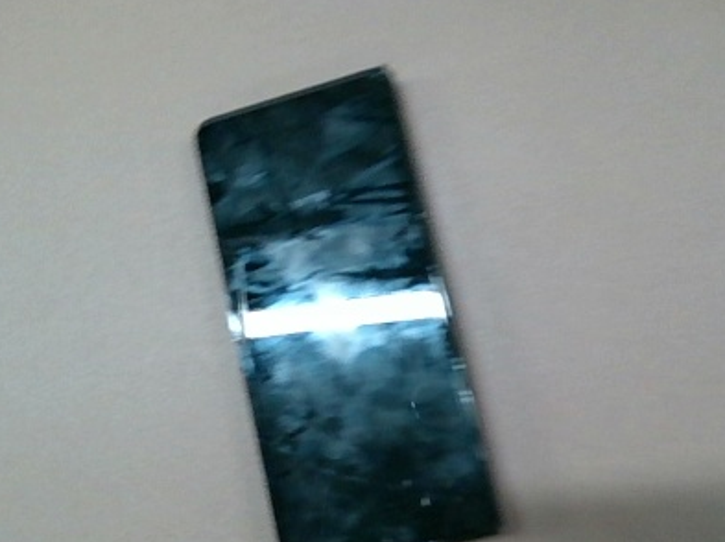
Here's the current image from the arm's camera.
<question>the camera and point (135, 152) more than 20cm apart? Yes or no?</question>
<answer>yes</answer>
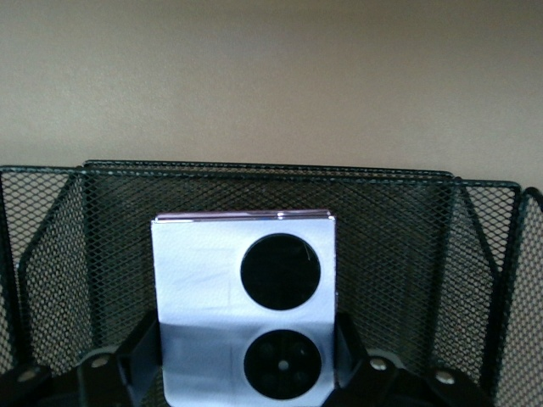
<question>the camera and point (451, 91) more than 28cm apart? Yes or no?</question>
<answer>no</answer>
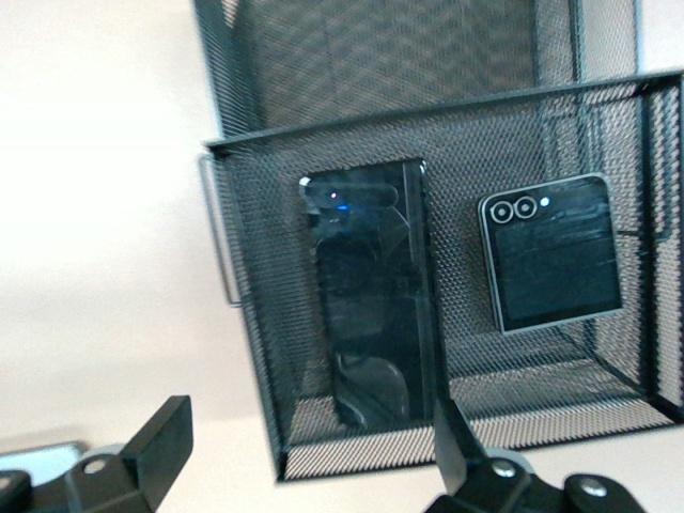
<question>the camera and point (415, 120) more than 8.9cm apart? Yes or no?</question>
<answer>yes</answer>
